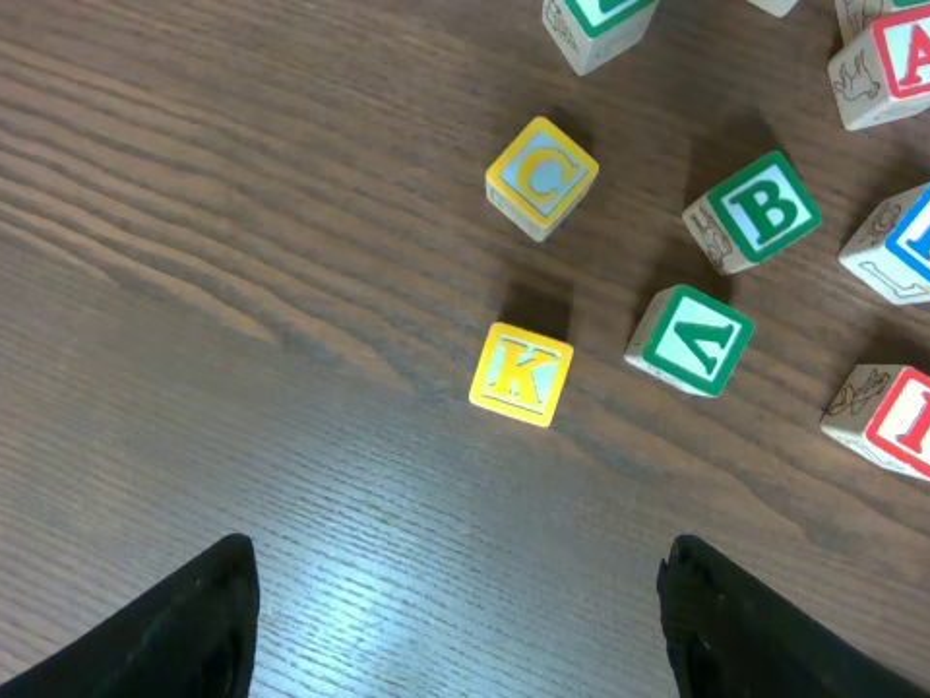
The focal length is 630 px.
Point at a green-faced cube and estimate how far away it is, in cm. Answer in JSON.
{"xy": [752, 216], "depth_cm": 21.6}
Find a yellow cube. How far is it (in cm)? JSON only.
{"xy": [541, 175], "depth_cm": 22.0}
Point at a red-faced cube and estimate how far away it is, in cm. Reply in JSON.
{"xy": [899, 417], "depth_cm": 21.1}
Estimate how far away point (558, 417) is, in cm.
24.9
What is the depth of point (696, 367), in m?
0.216
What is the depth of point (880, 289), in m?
0.237
